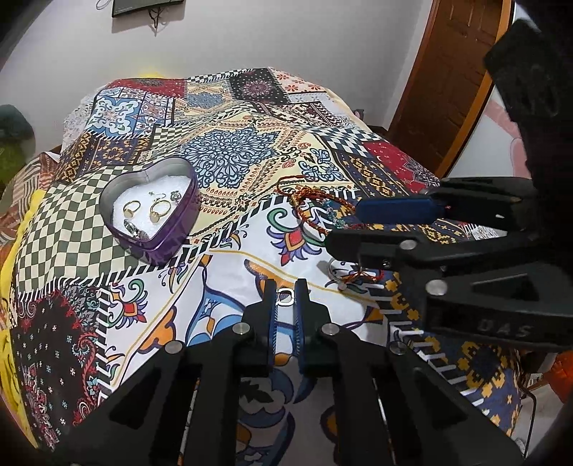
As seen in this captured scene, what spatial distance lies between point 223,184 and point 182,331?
150mm

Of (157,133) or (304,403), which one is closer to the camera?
(304,403)

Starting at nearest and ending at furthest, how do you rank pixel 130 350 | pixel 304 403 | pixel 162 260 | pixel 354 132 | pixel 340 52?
pixel 304 403 < pixel 130 350 < pixel 162 260 < pixel 354 132 < pixel 340 52

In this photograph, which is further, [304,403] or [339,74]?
[339,74]

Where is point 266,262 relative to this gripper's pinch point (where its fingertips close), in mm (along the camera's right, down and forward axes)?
(-12, -16, 2)

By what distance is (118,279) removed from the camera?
142 mm

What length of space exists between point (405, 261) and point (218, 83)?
744 millimetres

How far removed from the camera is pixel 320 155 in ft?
0.742

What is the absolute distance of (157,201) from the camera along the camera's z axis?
17.1 cm

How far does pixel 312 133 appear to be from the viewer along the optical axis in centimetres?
25.8

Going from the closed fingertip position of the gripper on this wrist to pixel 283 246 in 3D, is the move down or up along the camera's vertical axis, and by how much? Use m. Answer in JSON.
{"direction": "up", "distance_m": 0.025}

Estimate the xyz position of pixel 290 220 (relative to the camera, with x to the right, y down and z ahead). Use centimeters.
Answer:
(0.2, -0.7, 15.6)

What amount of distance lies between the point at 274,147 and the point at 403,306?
204 mm

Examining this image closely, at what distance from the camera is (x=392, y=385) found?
0.052 metres

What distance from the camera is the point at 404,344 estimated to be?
0.064 m

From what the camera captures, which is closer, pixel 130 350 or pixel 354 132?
pixel 130 350

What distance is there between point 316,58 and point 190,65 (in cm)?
84.2

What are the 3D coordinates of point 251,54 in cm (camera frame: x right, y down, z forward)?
(-22.1, -108.1, 101.8)

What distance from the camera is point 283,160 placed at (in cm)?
21.2

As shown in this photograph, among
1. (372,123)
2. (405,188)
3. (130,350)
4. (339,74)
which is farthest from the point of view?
(372,123)

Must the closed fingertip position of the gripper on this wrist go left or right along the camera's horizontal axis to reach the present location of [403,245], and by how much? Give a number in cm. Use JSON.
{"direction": "right", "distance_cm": 4.8}

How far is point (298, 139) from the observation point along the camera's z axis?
240 mm

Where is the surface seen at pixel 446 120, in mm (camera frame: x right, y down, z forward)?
(1286, -894, 1261)

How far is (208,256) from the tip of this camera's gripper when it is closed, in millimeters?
63

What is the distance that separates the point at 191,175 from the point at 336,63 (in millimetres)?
1667

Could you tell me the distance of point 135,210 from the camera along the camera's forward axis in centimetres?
16.1

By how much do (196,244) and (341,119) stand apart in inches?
19.60
